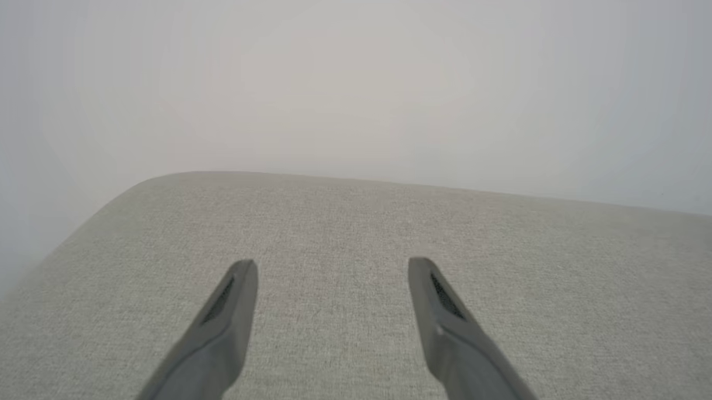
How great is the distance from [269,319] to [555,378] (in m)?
0.169

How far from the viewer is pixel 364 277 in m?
0.268

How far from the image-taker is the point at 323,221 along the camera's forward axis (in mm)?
320

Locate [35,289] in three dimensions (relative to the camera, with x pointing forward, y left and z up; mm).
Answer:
(258, 234, -66)

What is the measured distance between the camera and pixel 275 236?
0.303 metres

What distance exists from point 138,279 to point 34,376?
82mm

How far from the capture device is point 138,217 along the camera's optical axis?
332 mm

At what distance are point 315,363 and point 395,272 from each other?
89mm

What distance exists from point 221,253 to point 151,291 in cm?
5.4

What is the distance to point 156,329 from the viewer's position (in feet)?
0.740

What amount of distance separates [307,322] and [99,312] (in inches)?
5.48

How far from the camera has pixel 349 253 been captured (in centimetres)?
28.7

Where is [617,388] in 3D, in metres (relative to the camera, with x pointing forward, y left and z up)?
(0.209, -0.145, -0.105)

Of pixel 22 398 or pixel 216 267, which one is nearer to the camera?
pixel 22 398

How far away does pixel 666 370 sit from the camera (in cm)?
21.8

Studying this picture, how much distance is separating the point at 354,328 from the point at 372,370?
0.029 meters

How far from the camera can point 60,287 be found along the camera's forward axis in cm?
25.9

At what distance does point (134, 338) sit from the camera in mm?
221

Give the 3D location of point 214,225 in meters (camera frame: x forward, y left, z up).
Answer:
(0.316, 0.120, -0.022)
